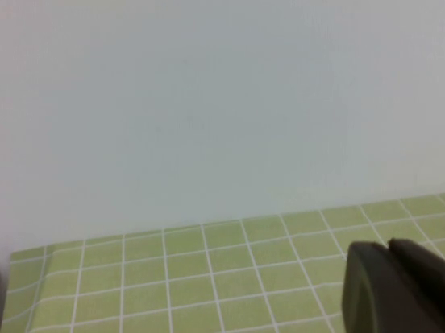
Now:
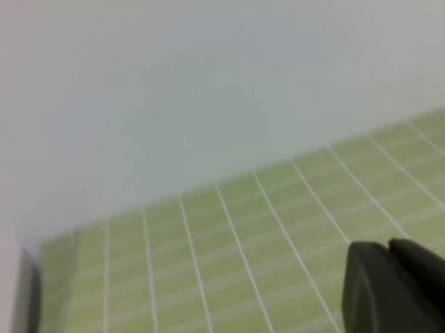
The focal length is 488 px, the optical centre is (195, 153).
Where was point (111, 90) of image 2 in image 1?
[121, 113]
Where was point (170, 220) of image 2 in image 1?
[149, 252]
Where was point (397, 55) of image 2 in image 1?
[403, 138]
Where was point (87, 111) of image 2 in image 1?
[92, 128]
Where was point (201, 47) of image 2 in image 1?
[219, 90]
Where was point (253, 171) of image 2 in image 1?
[241, 219]
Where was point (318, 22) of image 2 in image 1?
[335, 91]
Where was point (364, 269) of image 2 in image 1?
on the gripper
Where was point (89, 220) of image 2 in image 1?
[67, 235]
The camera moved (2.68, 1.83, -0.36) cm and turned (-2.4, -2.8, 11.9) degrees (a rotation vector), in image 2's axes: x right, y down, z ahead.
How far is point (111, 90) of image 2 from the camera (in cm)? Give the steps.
In image 1: (121, 113)
Lens distortion: small
With the camera's turn undone = (121, 113) rotated by (2.4, 2.8, -11.9) degrees = (136, 106)
Parallax in x = 136 - 111 = 25 px
Pixels from centre = 136 - 195 = -59 px
Depth = (focal length * move right - pixels from centre * move ahead) / parallax = (488 * 2.68 - (-59) * (-0.36)) / 25 = (1307.84 - 21.24) / 25 = 1286.6 / 25 = 51.5 cm
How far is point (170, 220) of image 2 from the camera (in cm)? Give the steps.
In image 1: (149, 252)
Lens distortion: small
With the camera's turn undone = (149, 252) rotated by (2.4, 2.8, -11.9) degrees = (192, 236)
Parallax in x = 192 - 170 = 22 px
Pixels from centre = 192 - 195 = -3 px
Depth = (focal length * move right - pixels from centre * move ahead) / parallax = (488 * 2.68 - (-3) * (-0.36)) / 22 = (1307.84 - 1.08) / 22 = 1306.76 / 22 = 59.4 cm
